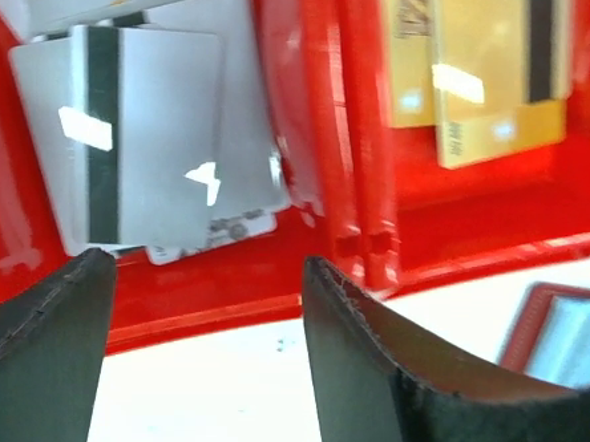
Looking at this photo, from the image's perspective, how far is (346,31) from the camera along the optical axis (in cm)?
15.1

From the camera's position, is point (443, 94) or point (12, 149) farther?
point (443, 94)

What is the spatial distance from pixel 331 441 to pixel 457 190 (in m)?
0.176

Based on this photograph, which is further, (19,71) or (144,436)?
(144,436)

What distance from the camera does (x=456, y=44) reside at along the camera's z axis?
0.226 metres

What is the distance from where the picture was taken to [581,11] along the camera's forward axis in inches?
9.10

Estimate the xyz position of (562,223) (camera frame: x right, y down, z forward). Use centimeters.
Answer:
(10.6, 0.1, 24.5)

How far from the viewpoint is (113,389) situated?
28.1 cm

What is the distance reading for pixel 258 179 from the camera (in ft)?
0.756

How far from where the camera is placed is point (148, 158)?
0.708ft

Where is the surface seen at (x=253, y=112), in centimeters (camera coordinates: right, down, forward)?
(-1.6, -4.2, 21.9)

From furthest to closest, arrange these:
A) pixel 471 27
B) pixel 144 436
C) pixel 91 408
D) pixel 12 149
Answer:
1. pixel 144 436
2. pixel 471 27
3. pixel 12 149
4. pixel 91 408

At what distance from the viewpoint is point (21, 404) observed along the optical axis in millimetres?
83

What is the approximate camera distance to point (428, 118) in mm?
237

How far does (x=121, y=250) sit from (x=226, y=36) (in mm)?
97

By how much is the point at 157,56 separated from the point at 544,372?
0.247 meters

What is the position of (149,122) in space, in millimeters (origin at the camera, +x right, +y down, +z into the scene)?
(-55, -37, 210)

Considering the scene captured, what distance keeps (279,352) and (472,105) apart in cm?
14.6

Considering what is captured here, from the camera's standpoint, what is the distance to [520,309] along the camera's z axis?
1.003ft

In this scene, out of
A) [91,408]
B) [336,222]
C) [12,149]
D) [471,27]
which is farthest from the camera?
[471,27]

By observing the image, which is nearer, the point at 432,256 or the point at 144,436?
the point at 432,256

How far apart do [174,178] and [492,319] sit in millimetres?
180

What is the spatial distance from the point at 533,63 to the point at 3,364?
224 mm
